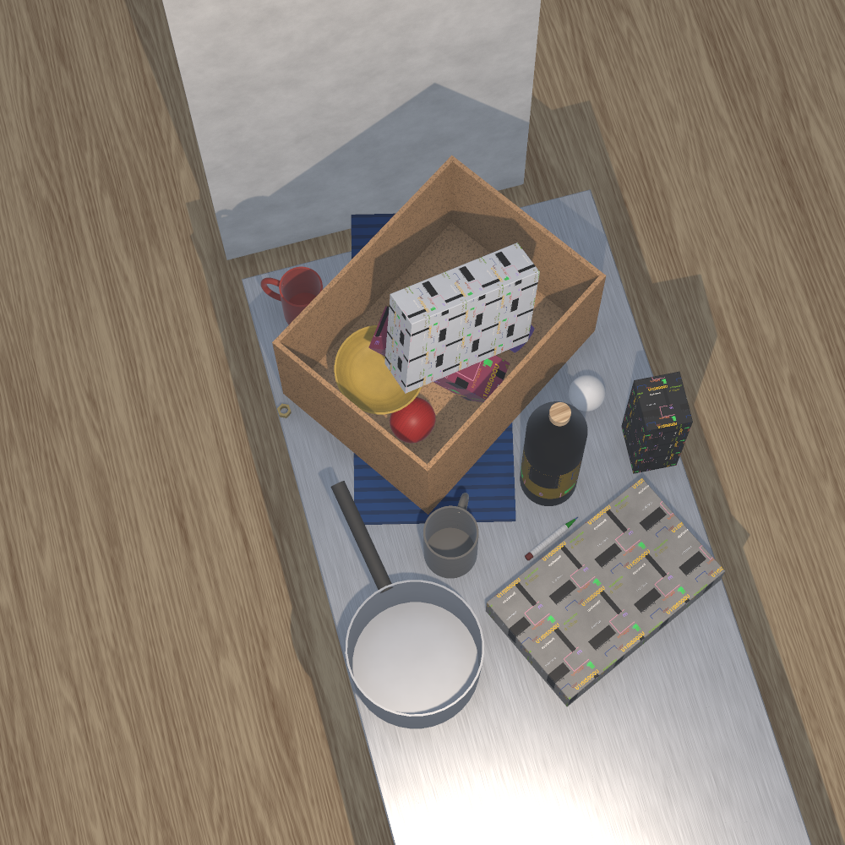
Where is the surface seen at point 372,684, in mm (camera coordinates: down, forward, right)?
(389, 2946, -75)

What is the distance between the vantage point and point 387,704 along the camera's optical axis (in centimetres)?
293.6

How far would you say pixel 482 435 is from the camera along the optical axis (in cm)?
296.4

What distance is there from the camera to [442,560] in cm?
291.1

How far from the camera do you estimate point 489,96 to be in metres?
3.53

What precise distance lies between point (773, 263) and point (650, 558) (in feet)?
3.58

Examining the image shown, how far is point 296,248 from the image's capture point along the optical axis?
3870mm

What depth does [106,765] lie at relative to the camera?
139.60 inches

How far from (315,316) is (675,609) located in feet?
2.25

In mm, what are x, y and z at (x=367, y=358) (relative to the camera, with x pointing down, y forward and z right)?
(-98, 3041, -83)

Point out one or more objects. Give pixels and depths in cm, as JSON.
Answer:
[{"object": "mug", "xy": [294, 290], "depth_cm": 313.0}, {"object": "box", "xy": [460, 317], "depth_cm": 280.6}]

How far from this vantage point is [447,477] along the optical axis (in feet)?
9.71

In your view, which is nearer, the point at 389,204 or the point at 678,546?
the point at 678,546

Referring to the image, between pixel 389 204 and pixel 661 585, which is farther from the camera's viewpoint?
pixel 389 204

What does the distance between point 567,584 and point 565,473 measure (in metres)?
0.17

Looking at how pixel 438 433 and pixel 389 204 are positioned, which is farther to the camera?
pixel 389 204

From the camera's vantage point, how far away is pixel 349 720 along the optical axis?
11.711 feet

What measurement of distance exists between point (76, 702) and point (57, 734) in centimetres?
6.5
